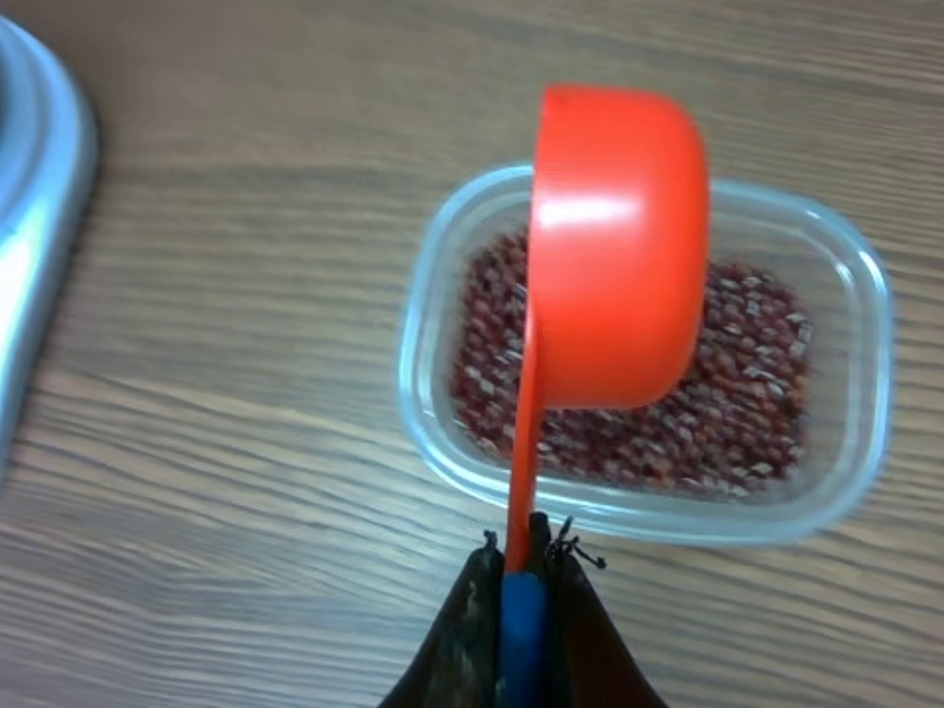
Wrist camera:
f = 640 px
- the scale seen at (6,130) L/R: left
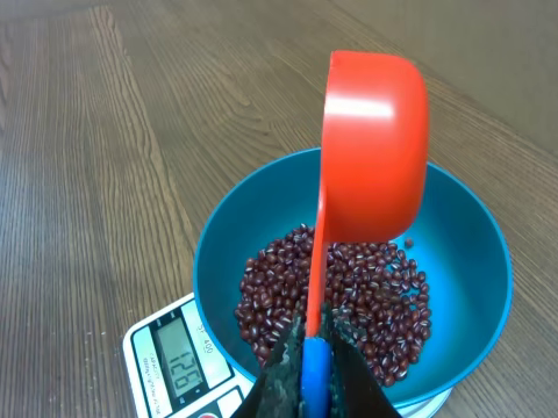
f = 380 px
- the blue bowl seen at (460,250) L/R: right
